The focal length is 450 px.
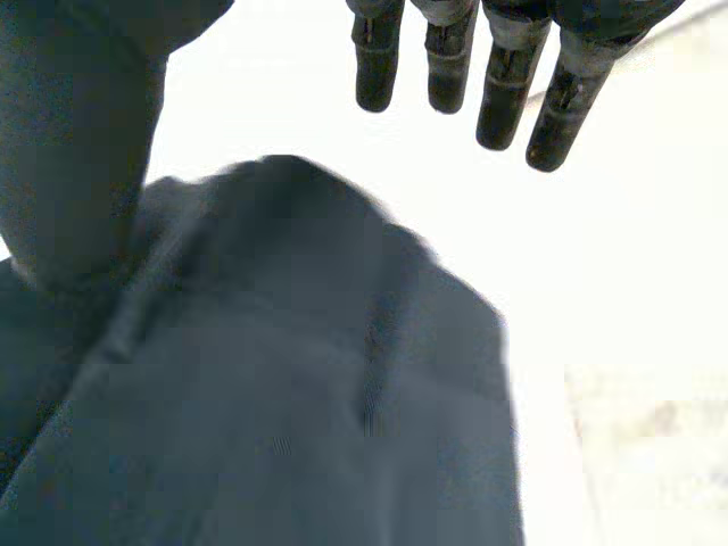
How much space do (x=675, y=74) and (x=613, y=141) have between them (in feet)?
0.43

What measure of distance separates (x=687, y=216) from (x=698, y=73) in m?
0.24

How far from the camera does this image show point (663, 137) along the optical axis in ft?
2.19

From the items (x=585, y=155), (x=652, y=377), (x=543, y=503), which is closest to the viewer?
(x=543, y=503)

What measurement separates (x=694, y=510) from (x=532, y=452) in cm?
21.8

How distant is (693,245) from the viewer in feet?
1.94

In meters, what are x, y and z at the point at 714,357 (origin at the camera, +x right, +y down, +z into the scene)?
(0.427, 0.107, 0.534)

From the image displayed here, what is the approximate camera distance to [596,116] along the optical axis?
75.2 cm

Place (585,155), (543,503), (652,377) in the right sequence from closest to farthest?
(543,503), (652,377), (585,155)

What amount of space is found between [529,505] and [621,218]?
1.489 feet

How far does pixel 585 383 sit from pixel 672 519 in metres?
0.17

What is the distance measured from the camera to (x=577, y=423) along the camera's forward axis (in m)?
0.60

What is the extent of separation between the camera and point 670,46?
28.07 inches

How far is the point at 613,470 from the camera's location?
55.7cm

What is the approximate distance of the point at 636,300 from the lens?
611mm

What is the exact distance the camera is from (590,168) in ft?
2.37

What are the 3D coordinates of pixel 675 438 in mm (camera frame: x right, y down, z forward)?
(376, 202, 530)

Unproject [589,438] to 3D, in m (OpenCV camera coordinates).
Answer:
(0.303, 0.224, 0.587)

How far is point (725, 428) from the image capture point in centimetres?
50.6

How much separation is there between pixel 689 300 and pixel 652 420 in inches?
6.32

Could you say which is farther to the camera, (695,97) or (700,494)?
(695,97)

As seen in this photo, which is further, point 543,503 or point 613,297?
point 613,297
